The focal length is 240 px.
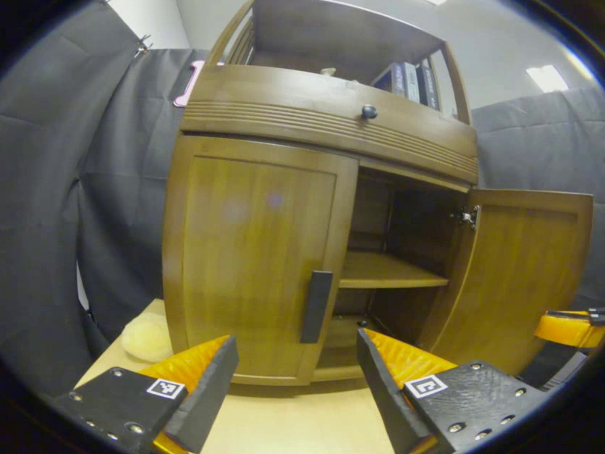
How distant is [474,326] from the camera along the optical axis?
333 millimetres

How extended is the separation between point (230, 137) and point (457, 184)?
458 millimetres

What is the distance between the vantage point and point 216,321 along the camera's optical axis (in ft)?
1.13

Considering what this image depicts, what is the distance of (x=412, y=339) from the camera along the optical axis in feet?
1.69

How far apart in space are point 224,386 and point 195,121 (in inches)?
14.36

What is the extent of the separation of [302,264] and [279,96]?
0.31 metres

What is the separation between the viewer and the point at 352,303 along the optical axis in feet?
2.61

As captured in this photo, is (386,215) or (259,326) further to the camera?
(386,215)

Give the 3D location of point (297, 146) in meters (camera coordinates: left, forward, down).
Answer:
(0.007, 0.339, -0.141)

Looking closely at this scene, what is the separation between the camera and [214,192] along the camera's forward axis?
1.023 ft

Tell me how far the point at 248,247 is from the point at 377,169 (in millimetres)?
259

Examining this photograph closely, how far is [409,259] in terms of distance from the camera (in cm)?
62.4

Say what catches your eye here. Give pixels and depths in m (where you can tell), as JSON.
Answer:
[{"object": "round knob", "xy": [367, 112], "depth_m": 0.336}, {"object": "table", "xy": [280, 429]}, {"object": "dark vertical handle", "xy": [315, 307], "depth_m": 0.360}]

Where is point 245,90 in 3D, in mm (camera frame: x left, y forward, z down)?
(88, 298, -245)

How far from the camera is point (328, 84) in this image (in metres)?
0.33

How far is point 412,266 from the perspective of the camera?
0.56 m

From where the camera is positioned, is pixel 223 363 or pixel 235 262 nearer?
pixel 223 363

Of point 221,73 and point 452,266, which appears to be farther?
point 452,266
